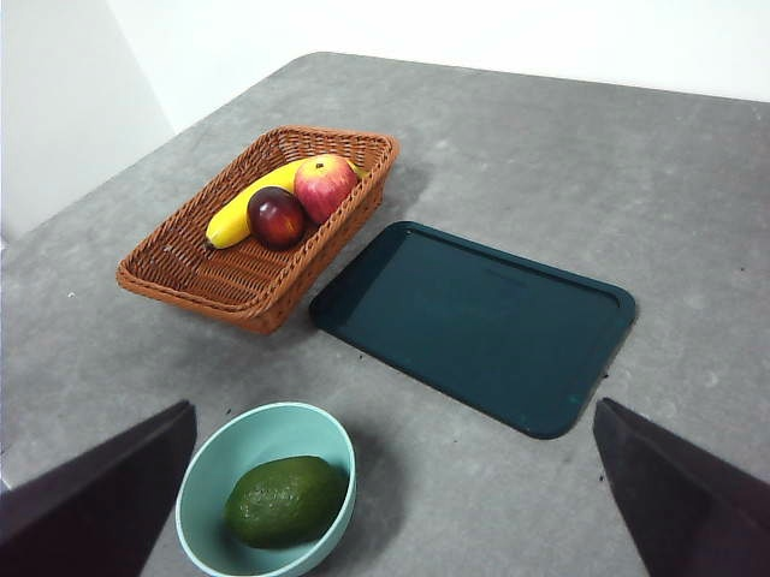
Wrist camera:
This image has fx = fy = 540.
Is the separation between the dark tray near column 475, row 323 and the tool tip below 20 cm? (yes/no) no
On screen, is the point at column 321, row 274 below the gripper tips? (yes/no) no
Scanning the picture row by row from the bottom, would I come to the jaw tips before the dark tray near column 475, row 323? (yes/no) yes
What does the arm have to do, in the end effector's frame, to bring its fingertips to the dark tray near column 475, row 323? right 7.2 cm; down 13.3 cm; forward 33.3 cm
